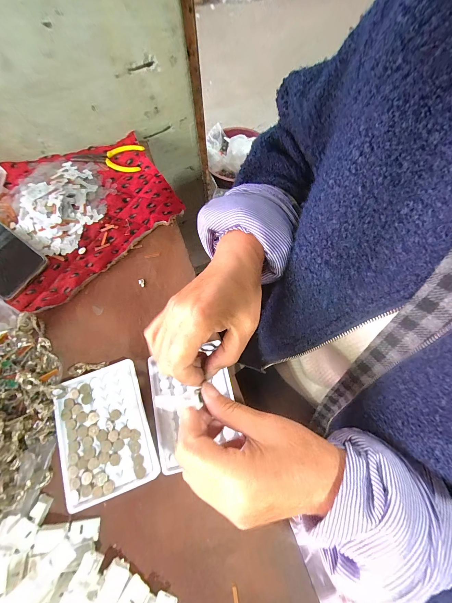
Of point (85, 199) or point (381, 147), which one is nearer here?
point (381, 147)

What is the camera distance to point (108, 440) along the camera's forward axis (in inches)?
10.76

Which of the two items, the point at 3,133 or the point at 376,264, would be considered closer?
the point at 376,264

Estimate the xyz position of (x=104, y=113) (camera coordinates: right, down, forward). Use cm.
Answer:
(-20.5, -31.7, 42.1)

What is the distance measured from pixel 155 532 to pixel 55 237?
40.3 centimetres

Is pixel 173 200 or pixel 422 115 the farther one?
pixel 173 200

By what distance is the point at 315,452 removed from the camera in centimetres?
18.8

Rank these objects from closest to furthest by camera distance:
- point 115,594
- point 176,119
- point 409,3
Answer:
point 409,3 → point 115,594 → point 176,119

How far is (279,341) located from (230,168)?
53.49 inches

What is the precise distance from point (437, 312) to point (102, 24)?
0.544 meters

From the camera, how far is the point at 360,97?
17.4cm

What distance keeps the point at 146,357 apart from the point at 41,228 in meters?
0.265

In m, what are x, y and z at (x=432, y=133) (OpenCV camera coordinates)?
(0.132, -0.108, 0.160)

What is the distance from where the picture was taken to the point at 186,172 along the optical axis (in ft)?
1.906

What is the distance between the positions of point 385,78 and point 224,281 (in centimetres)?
17.3

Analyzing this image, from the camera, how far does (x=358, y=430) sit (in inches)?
9.17

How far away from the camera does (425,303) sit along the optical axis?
0.602ft

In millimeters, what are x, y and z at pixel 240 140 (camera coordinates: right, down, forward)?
(75, -830, 1289)

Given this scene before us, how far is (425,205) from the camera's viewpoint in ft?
0.574

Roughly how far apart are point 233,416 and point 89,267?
0.979ft

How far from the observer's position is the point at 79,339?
13.25 inches

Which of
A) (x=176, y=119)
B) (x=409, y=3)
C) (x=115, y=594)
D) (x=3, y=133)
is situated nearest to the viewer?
(x=409, y=3)

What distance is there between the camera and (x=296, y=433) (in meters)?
0.196
